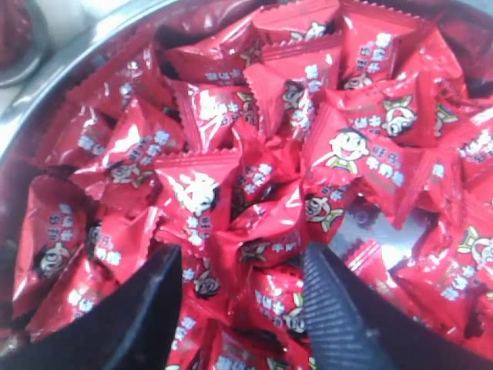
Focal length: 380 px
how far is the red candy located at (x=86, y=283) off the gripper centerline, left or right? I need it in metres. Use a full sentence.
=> Lining my fingers up with the red candy located at (x=86, y=283) takes a sideways move of 0.055 metres left.
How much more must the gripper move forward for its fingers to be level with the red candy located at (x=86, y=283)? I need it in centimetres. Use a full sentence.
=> The axial distance from the jaws to the red candy located at (x=86, y=283) is 1.1 centimetres.
